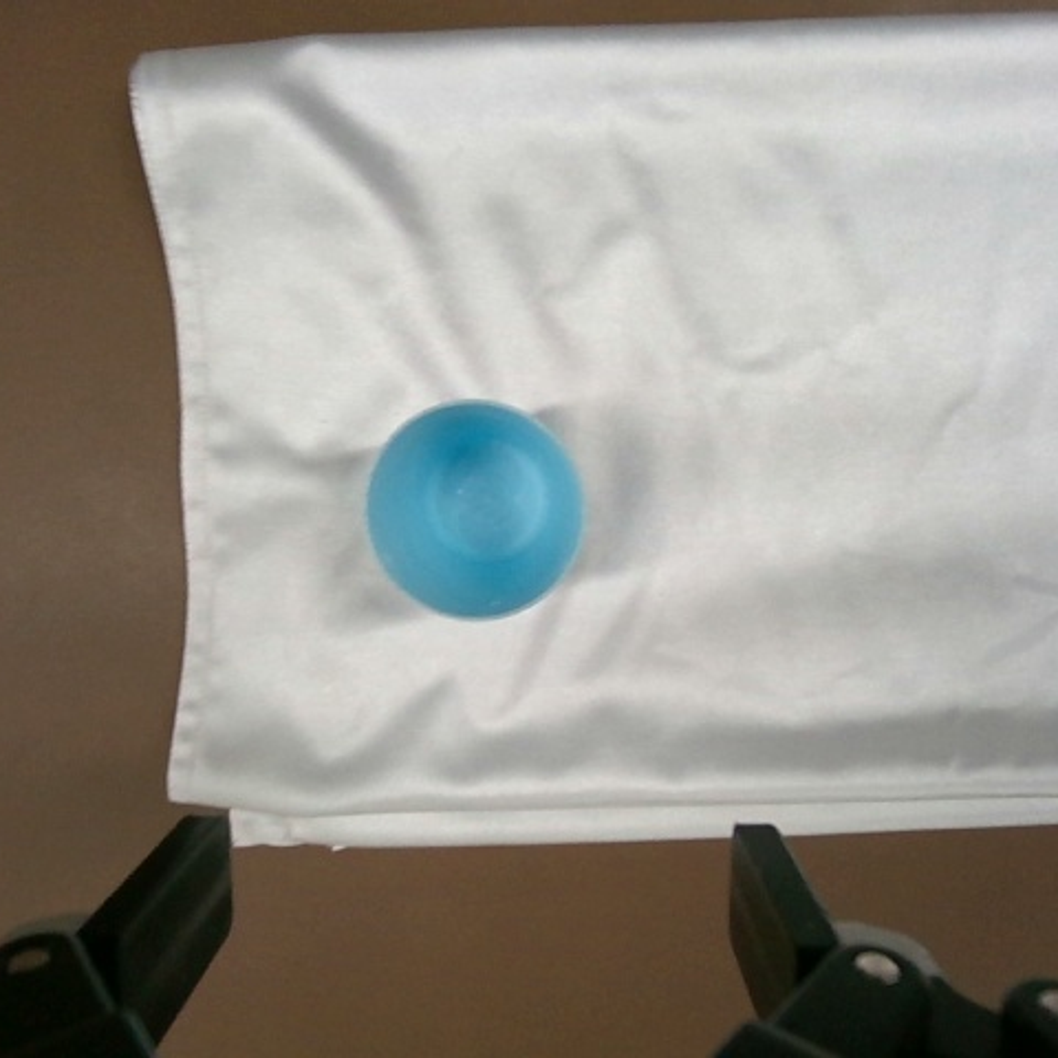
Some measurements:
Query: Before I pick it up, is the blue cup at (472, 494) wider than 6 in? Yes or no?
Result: No.
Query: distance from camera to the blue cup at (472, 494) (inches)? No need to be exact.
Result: 14 in.
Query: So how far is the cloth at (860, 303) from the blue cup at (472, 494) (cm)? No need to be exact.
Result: 19 cm.
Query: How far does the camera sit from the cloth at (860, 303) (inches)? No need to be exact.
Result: 15 in.
